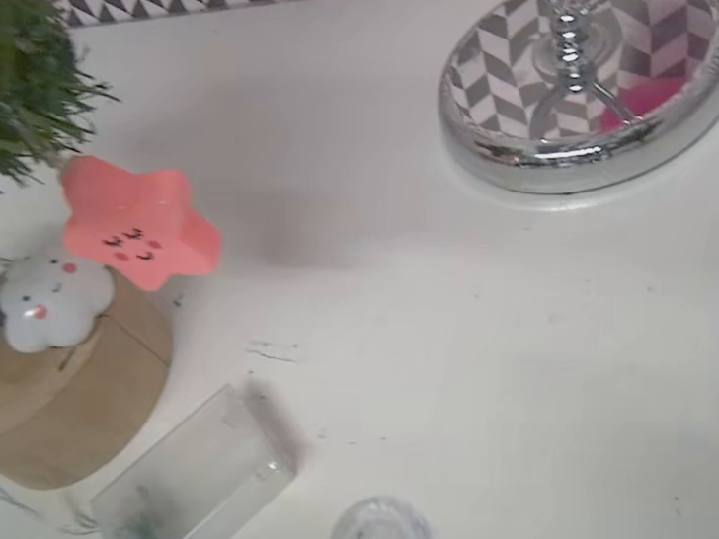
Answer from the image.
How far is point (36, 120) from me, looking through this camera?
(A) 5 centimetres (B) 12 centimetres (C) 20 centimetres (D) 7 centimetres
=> C
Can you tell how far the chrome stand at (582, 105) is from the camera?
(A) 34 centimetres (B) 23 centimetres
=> A
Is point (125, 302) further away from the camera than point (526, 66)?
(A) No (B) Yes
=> A
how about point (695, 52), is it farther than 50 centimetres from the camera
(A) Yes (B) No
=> B
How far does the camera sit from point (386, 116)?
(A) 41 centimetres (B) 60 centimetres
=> A
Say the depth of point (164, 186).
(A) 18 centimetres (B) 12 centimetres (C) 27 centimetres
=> C
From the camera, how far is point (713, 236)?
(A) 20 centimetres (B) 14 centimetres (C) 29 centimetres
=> C
